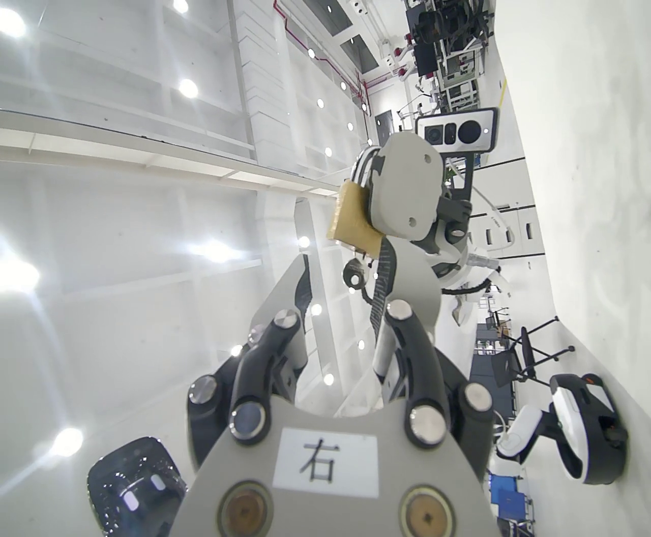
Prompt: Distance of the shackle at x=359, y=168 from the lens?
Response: 0.4 ft

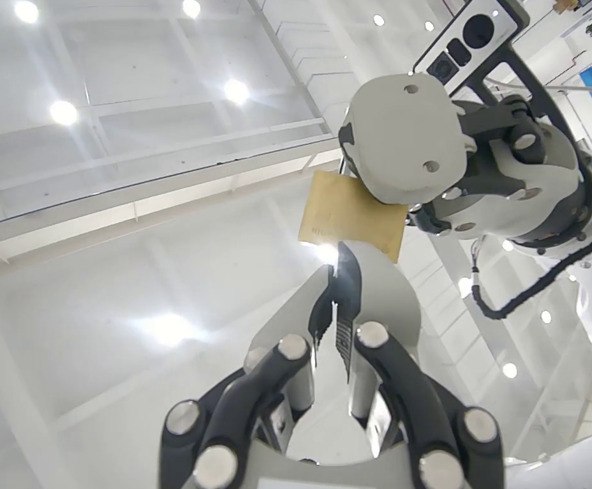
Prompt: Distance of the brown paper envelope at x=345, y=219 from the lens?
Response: 0.4 ft

